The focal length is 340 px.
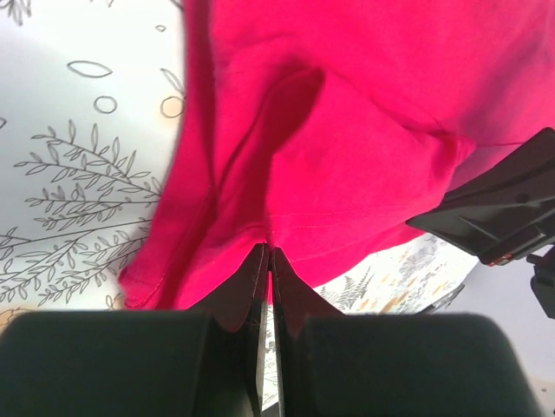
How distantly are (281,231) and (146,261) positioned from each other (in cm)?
6.5

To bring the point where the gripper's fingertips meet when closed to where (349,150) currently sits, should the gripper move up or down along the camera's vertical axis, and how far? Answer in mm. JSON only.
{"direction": "up", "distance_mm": 48}

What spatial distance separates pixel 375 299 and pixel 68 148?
41.6 centimetres

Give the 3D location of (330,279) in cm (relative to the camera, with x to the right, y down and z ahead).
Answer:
(4.7, 5.3, 26.5)

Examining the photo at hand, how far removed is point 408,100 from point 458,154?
0.072 metres

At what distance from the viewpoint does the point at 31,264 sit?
121 millimetres

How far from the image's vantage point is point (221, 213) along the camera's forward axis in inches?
5.96

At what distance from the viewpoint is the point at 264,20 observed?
117 mm

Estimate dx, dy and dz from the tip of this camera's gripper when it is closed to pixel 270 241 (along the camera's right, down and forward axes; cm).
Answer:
(0.2, -0.4, 1.9)

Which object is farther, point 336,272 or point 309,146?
point 336,272

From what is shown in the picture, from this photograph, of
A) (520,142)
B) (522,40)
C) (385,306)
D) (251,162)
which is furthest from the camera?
(385,306)

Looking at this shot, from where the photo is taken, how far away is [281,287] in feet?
0.313

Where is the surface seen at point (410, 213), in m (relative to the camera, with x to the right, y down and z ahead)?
(0.095, 0.001, 0.230)

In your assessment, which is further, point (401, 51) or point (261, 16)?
point (401, 51)

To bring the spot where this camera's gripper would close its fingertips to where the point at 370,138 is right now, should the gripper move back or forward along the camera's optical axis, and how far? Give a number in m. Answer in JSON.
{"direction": "forward", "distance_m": 0.024}

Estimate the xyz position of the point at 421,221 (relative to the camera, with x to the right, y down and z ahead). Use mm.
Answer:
(120, 7, 268)

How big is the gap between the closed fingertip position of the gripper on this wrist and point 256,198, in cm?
2.6

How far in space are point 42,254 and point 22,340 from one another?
0.107m

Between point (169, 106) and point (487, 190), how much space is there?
249 millimetres

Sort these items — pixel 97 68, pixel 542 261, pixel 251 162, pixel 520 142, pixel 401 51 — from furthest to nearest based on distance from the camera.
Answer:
pixel 520 142
pixel 542 261
pixel 401 51
pixel 251 162
pixel 97 68

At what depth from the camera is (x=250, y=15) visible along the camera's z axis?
0.112 m

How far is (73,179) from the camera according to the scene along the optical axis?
0.369 ft

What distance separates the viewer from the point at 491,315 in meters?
0.891

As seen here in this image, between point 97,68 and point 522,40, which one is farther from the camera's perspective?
point 522,40

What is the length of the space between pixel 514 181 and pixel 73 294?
0.297m

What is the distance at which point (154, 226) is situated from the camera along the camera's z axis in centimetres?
14.2

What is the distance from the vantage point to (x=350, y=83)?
0.531ft
